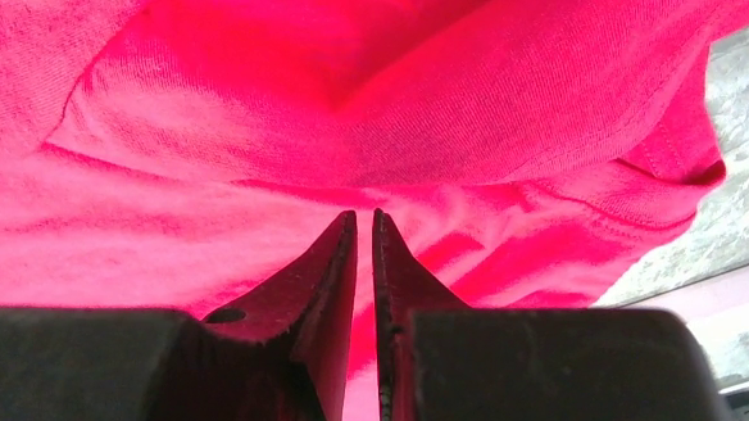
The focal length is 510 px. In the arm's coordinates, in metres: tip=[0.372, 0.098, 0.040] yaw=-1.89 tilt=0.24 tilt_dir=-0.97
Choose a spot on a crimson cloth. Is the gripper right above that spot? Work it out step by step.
Crimson cloth: pixel (222, 51)
Spot straight below the gripper: (356, 173)
Offset right in the picture ≈ -0.031 m
Offset up in the picture ≈ 0.055 m
Picture right, in the arm's axes = (cos(yaw), sin(yaw)) = (cos(-1.89), sin(-1.89)) = (-0.314, -0.949)
Picture up, in the arm's axes = (-sin(yaw), cos(yaw)) = (0.949, -0.314)
Move = offset right × picture right + offset up × picture up = -0.031 × (-0.314, -0.949) + 0.055 × (0.949, -0.314) = (0.062, 0.012) m
Target = tip + move = (0.372, 0.098) + (0.062, 0.012) = (0.434, 0.110) m
Distance to move = √(0.062² + 0.012²) = 0.063 m
Lined up (within 0.02 m)? 0.063 ≥ 0.02, so no
